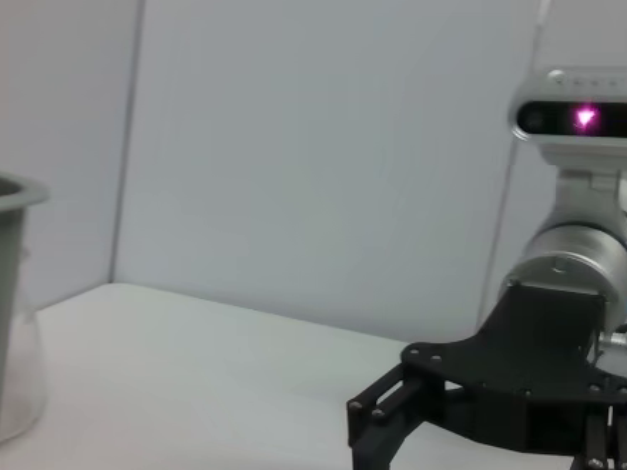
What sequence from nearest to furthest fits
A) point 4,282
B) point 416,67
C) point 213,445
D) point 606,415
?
1. point 4,282
2. point 606,415
3. point 213,445
4. point 416,67

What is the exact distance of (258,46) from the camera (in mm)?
868

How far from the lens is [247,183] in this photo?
893mm

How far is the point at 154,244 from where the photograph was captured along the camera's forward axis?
3.042ft

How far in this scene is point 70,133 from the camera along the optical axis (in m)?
0.802

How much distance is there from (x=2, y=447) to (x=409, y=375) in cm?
27.5

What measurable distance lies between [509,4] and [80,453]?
54.8 cm

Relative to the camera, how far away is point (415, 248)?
86.5 cm

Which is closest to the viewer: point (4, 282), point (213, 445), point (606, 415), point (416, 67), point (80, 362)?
point (4, 282)

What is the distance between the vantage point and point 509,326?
1.370 feet

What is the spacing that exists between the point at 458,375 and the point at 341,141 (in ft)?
1.662

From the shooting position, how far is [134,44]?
89.3 centimetres

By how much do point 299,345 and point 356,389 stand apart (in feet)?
0.357

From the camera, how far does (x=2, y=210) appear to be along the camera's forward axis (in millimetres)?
276

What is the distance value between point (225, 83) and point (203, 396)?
1.172 ft

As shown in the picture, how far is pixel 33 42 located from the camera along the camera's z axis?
0.723 metres

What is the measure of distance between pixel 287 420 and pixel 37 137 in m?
0.335

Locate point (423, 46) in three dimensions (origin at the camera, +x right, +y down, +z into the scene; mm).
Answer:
(104, -179, 833)

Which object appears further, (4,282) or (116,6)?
(116,6)

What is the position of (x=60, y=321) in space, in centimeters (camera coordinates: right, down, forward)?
(-23.1, 7.9, 78.4)

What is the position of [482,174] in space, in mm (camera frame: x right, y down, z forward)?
(161, -58, 839)

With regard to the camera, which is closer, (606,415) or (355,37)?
(606,415)

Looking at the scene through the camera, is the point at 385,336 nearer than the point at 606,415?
No
